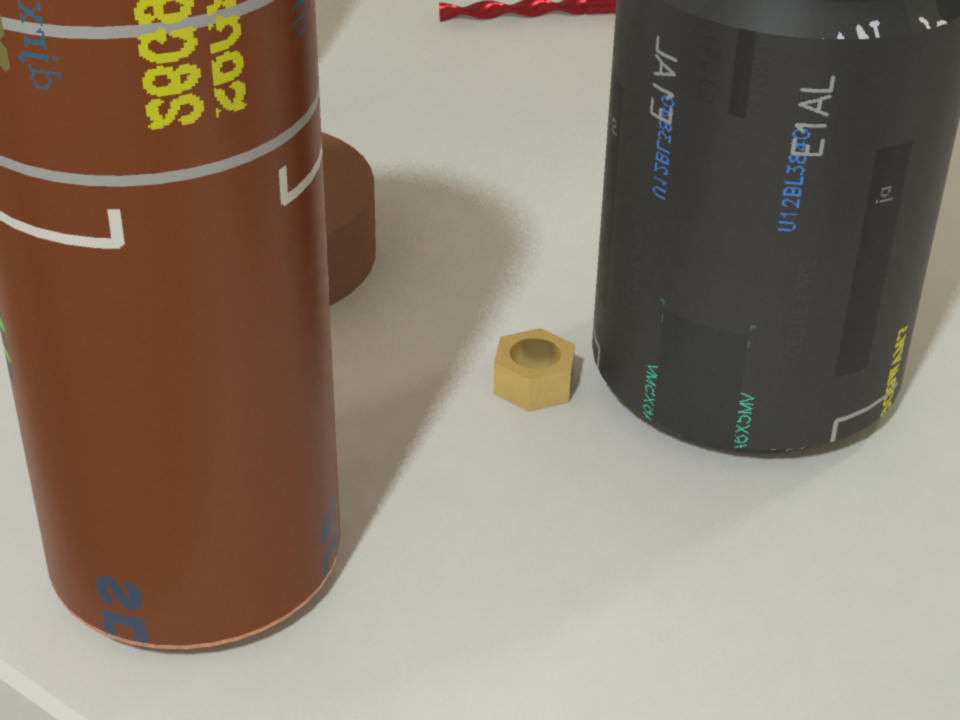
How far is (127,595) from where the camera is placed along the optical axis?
26.8cm

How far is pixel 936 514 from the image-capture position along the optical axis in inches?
12.27

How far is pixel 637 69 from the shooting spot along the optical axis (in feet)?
0.95

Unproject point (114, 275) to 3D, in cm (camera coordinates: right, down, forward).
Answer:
(-5.2, -1.2, 22.9)

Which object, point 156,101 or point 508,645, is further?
point 508,645

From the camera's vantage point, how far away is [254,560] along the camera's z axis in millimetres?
268

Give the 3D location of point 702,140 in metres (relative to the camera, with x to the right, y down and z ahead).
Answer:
(0.039, -0.038, 0.283)

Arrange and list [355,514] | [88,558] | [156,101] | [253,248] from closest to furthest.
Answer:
[156,101] → [253,248] → [88,558] → [355,514]

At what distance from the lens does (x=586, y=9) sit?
48.8 centimetres

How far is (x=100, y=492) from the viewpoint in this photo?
0.26 metres

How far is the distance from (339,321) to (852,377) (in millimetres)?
115

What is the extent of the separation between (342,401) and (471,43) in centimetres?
17.3

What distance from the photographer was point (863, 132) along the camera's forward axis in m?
0.28

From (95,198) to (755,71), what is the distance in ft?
0.37

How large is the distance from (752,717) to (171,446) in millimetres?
106

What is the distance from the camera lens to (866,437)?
0.33m

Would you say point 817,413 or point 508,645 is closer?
point 508,645

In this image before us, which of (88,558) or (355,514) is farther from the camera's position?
(355,514)

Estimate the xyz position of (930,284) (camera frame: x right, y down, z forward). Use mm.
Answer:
(105, -18, 376)

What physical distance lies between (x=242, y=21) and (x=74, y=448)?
77 mm

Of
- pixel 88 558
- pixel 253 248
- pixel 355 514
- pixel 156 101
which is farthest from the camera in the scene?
pixel 355 514

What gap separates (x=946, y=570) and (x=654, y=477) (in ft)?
0.19

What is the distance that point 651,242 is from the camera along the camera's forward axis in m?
0.30
